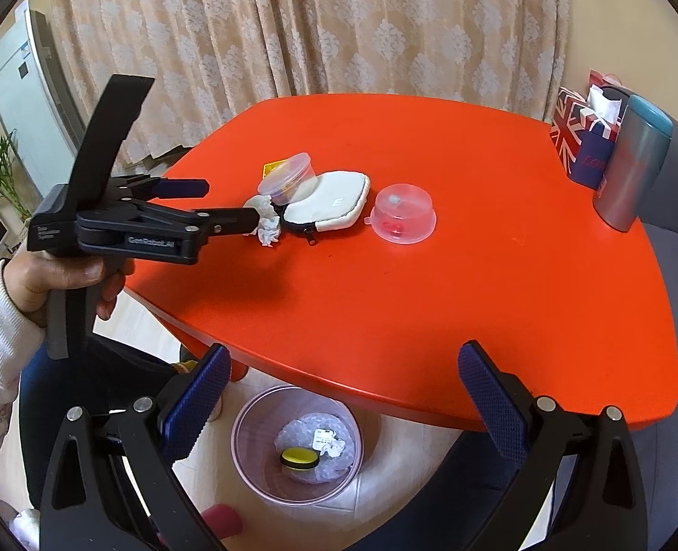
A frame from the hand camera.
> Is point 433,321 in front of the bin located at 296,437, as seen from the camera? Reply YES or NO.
YES
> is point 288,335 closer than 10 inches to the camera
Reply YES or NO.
YES
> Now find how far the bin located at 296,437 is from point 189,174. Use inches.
21.5
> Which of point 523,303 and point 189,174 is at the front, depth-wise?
point 523,303
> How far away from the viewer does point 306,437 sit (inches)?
20.7
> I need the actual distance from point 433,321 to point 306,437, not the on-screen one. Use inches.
18.9
